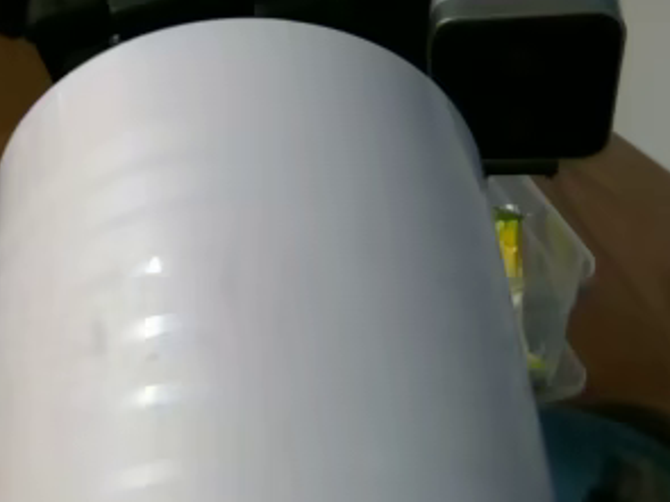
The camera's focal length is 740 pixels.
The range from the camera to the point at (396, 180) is 8.7 cm.
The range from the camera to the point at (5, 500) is 7.2 cm.
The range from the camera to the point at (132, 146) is 8.3 cm.
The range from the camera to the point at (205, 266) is 7.4 cm.
